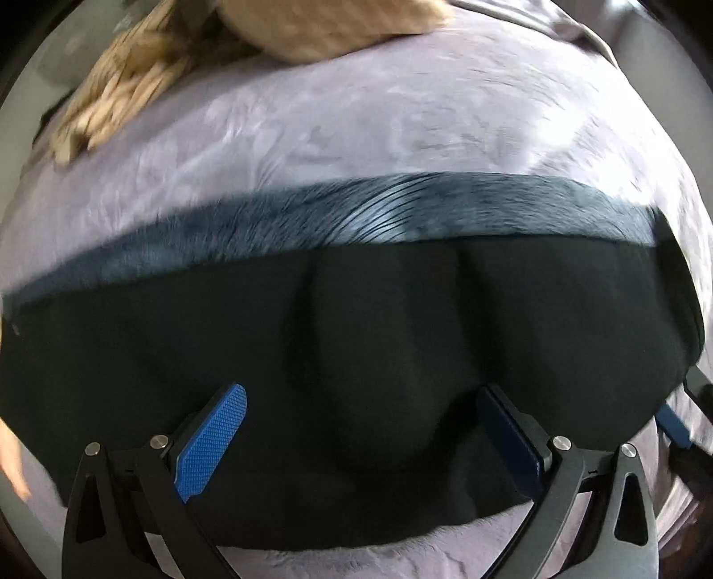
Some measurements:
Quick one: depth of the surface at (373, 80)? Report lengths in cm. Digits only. 16.8
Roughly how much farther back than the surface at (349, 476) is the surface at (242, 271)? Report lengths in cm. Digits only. 3.8
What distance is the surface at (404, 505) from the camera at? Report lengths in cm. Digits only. 9.2
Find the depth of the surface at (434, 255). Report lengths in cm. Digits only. 13.1
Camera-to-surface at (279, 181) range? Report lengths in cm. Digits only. 14.1
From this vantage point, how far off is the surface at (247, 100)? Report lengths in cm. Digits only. 17.4
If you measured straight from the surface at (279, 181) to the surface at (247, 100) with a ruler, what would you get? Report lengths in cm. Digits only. 11.9
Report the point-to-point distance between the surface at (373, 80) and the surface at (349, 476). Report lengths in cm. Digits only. 25.9
